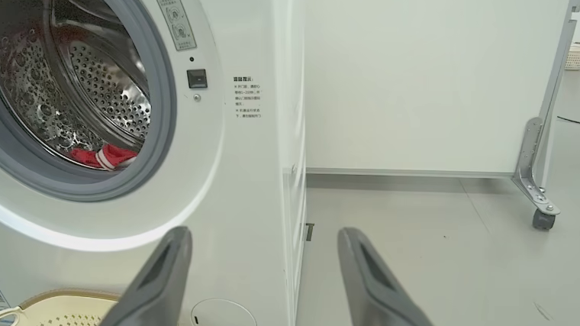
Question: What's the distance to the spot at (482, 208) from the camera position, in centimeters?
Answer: 107cm.

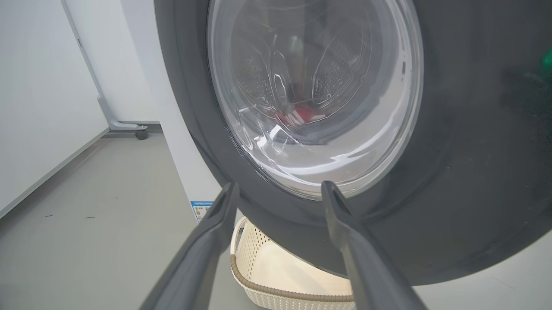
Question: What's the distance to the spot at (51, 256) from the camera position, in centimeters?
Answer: 42cm.

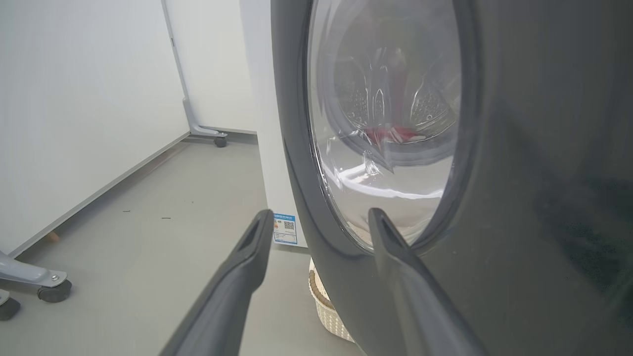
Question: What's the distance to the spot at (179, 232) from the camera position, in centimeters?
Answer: 59cm.

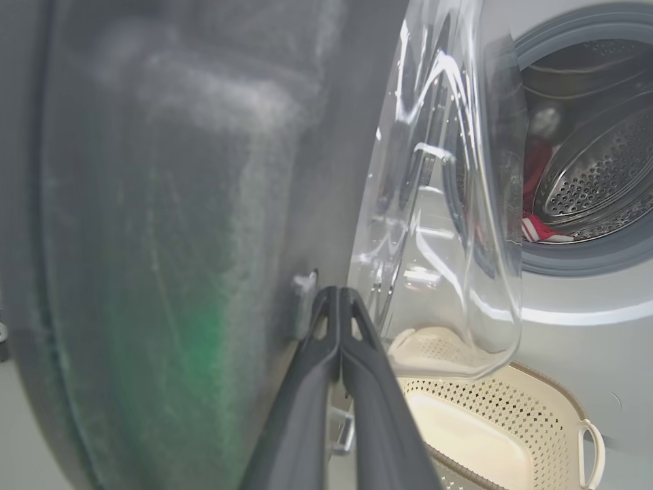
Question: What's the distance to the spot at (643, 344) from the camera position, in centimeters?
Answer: 44cm.

